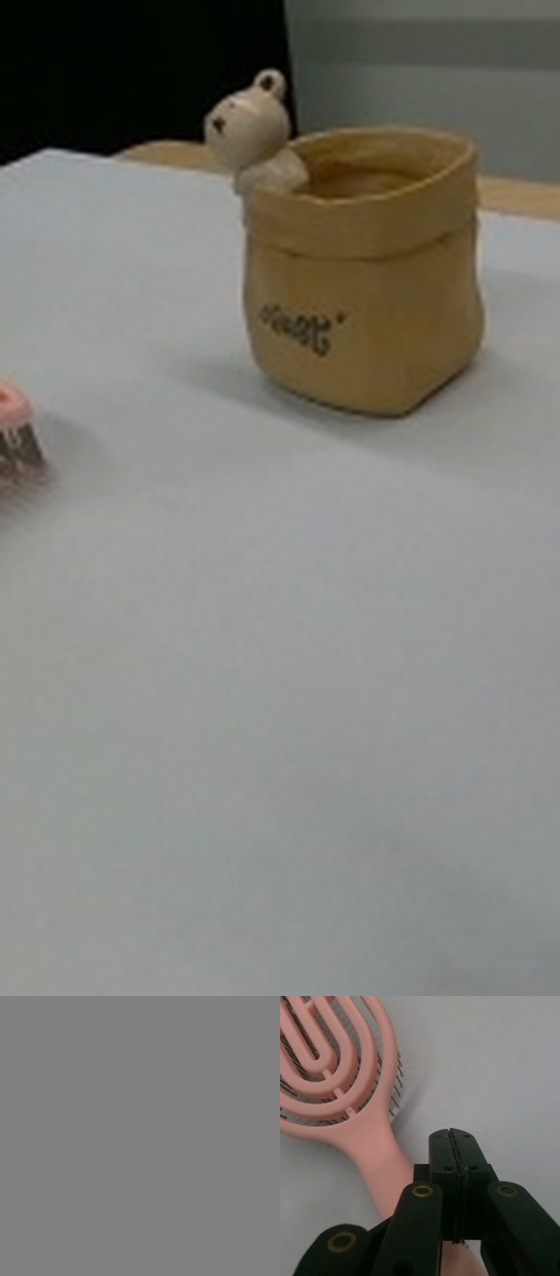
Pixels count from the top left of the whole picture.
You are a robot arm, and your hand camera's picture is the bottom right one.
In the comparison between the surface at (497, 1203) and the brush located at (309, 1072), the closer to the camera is the surface at (497, 1203).
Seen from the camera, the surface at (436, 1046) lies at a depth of 14.9 cm.
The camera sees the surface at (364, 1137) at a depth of 9.8 cm.
